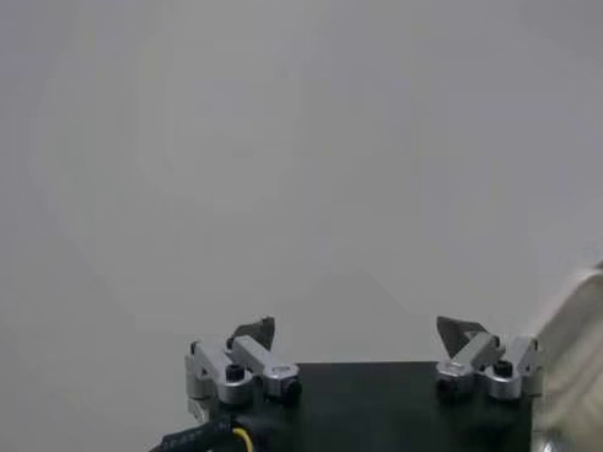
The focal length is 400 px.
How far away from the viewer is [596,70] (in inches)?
23.78

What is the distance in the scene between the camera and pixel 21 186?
619 millimetres

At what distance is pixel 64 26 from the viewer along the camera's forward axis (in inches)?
25.42

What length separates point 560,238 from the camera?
568 mm

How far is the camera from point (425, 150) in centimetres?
59.9

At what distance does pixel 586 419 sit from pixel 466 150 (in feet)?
1.338

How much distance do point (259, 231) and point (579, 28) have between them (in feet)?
1.990

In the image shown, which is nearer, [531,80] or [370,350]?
[370,350]

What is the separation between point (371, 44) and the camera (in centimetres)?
62.9

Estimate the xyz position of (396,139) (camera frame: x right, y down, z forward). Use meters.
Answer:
(0.144, -0.131, 0.604)

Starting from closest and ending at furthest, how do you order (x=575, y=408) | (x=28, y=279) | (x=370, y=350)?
(x=575, y=408), (x=370, y=350), (x=28, y=279)

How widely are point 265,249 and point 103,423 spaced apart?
32.9 centimetres

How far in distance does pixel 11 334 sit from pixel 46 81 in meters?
0.372

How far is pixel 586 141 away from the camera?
588mm

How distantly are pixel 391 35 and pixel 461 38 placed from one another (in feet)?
0.368

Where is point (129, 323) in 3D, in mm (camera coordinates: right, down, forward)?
(-244, 139, 594)

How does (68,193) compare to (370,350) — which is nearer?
(370,350)

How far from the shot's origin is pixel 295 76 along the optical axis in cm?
62.8

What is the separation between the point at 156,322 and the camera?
59.2cm

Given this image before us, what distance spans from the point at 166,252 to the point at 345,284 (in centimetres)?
26.4

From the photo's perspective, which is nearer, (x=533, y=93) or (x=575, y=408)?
(x=575, y=408)

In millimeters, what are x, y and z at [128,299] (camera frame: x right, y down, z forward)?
(-247, 105, 598)

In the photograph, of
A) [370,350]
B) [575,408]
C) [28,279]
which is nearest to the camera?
[575,408]
